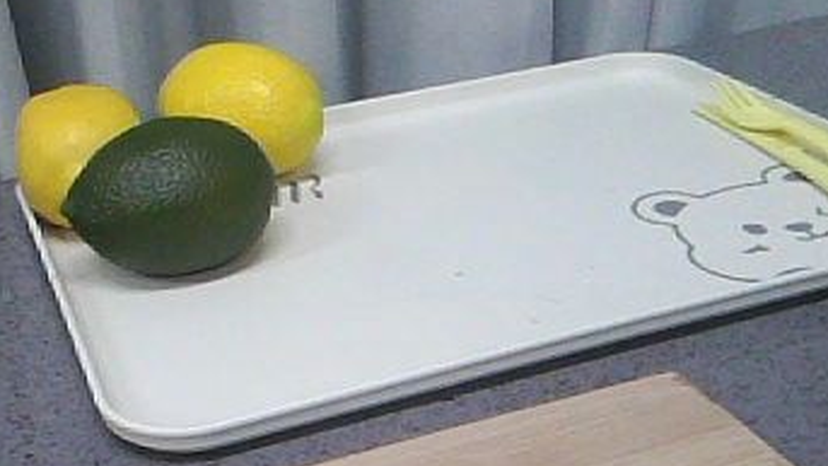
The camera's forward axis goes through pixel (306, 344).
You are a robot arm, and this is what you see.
- What are the coordinates, in centimeters, of the green lime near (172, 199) in a camera-centered frame with axes x right, y forward, z up?
= [-5.2, 46.3, 5.7]
